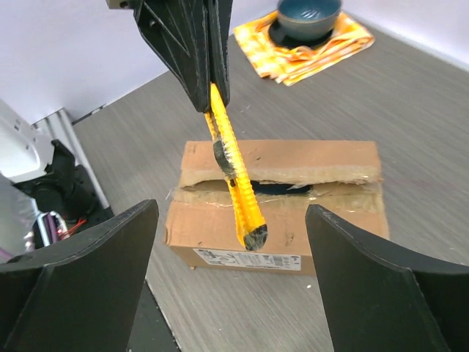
- Is the end effector offset to the left relative to the yellow cutter? (yes/no)
= yes
- If a person nudged the box at pixel (294, 174) into line with the gripper, toward which side of the image would they nudge it?
= left
- On screen, must the white shipping label move down or up to reach the box at pixel (294, 174)?
= up
